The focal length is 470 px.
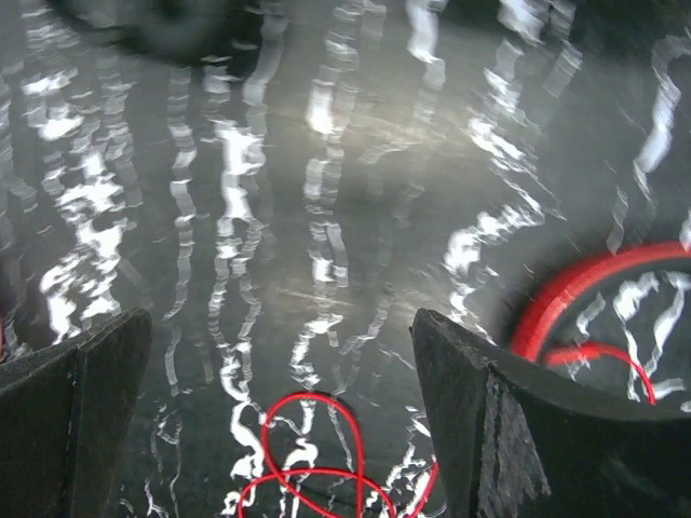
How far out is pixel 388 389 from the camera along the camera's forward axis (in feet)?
1.076

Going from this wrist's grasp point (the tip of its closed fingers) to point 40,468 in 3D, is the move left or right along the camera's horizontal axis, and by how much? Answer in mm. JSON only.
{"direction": "left", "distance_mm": 35}

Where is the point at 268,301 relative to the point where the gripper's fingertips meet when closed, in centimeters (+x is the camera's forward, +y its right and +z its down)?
(17.2, -3.3, 1.0)

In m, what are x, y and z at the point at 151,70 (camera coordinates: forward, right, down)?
(0.294, -0.126, -0.122)

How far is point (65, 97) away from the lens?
0.299m

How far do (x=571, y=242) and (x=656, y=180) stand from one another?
0.059 metres

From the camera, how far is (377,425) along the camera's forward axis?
0.333m

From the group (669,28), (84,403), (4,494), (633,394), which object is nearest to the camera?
(4,494)

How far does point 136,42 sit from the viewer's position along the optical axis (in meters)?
0.290

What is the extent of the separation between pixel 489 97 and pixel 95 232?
0.902 feet

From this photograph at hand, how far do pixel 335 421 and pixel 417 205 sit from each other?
0.162 metres

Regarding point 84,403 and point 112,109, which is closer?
point 84,403

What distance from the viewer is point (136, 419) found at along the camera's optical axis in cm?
34.2

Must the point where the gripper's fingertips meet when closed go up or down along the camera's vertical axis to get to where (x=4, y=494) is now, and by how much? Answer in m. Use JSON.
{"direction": "down", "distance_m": 0.019}

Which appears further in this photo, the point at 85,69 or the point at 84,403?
the point at 85,69

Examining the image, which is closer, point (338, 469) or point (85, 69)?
point (85, 69)

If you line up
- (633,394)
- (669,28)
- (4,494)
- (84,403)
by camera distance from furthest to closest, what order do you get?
(633,394) → (669,28) → (84,403) → (4,494)

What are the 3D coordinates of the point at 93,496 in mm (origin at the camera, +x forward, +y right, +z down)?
(103, -59, 56)

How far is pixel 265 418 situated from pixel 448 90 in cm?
25.4

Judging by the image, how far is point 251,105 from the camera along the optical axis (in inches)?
11.64

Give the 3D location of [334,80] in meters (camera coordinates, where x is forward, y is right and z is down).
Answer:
(0.291, -0.008, -0.111)

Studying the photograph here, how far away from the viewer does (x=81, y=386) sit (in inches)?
3.81

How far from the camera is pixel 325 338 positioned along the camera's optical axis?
323 millimetres

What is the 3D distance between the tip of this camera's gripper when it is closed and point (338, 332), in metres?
0.178

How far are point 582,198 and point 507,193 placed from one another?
44 millimetres

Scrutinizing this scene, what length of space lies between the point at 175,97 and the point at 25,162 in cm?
12.0

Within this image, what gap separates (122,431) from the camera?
0.122m
